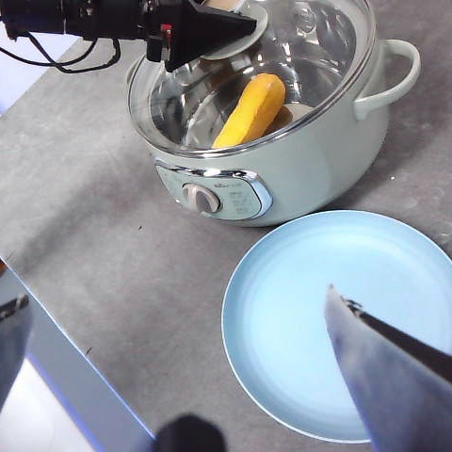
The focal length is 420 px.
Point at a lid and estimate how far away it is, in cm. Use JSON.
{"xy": [317, 39], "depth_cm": 45.8}
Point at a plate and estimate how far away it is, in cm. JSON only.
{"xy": [288, 320], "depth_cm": 39.2}
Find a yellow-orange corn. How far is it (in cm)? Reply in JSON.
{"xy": [250, 107], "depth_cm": 44.5}
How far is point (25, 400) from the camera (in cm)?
46.9
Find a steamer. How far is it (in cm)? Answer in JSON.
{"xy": [287, 159], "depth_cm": 35.9}
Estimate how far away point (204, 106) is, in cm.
51.8
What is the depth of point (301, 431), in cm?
32.4
